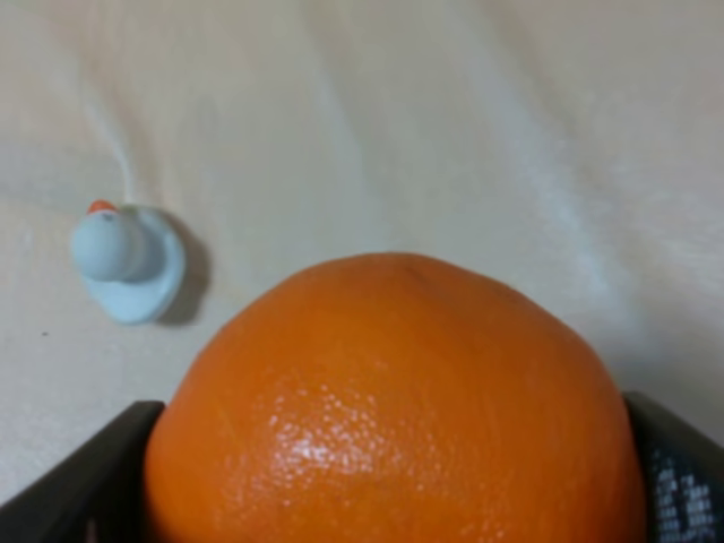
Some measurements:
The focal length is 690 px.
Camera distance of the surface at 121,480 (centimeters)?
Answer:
8.8 centimeters
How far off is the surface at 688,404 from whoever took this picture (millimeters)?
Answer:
288 millimeters
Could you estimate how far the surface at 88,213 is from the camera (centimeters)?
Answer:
27.3 centimeters
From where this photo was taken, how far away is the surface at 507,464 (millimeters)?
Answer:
78 millimeters
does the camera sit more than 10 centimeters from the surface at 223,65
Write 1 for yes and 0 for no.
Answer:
1
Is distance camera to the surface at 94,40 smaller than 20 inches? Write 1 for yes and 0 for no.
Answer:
1
